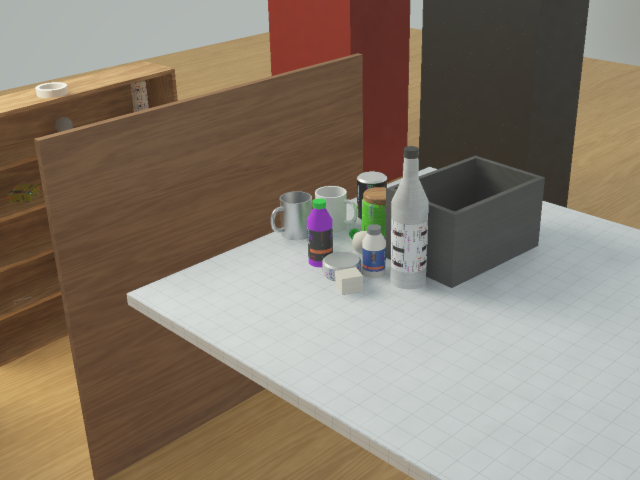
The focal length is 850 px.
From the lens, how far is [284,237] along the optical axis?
80.78 inches

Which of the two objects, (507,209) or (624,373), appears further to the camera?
(507,209)

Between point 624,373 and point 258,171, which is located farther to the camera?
point 258,171

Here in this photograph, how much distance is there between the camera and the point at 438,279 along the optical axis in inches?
72.07

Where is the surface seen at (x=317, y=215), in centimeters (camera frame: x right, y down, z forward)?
(-0.5, -5.4, 186.5)

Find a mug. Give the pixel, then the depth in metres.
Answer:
(293, 215), 2.012 metres

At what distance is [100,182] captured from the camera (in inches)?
79.26

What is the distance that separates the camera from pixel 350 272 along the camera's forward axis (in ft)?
5.911

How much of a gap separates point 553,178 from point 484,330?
1865mm

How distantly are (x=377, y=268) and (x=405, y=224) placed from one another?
0.148 metres

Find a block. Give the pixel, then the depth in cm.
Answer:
[349,281], 178.2 cm

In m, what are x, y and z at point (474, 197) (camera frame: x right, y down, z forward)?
(0.375, -0.103, 2.073)

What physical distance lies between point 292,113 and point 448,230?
0.792 m

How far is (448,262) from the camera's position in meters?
1.791

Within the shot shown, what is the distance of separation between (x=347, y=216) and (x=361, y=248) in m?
0.242

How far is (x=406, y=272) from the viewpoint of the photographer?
70.51 inches

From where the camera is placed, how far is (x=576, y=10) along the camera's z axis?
3.117 meters

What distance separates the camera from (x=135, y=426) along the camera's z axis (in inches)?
91.28

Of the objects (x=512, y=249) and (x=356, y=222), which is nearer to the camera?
(x=512, y=249)
